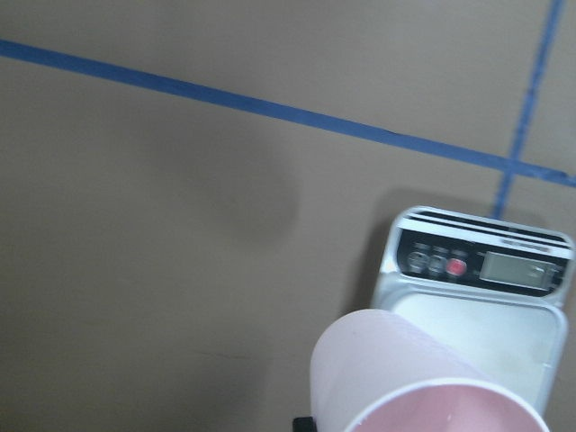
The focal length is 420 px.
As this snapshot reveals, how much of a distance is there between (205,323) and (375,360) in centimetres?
17.7

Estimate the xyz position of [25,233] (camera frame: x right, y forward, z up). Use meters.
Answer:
(-0.174, 0.276, -0.010)

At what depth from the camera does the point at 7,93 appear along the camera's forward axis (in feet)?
0.857

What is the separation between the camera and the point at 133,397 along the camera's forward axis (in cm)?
30.5

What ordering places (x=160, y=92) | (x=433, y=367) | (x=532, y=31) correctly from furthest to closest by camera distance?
1. (x=532, y=31)
2. (x=160, y=92)
3. (x=433, y=367)

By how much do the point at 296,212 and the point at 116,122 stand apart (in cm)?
13.4

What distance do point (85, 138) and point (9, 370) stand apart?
170mm

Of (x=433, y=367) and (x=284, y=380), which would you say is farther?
(x=284, y=380)

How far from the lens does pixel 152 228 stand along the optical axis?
28.7 centimetres

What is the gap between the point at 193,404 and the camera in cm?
31.2

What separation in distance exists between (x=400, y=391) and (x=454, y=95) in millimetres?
238

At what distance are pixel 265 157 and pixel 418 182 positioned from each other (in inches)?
4.52

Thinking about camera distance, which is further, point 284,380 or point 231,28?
point 284,380

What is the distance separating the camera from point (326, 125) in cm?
29.3

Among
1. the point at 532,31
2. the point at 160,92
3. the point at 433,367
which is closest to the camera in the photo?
the point at 433,367

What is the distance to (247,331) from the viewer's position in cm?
30.9

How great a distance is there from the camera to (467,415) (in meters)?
0.185

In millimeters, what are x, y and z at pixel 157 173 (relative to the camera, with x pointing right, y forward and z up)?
(-88, 282, 30)

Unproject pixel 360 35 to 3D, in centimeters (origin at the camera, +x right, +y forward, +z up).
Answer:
(4.9, 28.7, 12.5)

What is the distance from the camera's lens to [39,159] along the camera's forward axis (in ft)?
0.886

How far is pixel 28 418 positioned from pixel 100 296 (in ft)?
0.343

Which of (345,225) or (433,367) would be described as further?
(345,225)

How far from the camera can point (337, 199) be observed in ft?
0.994
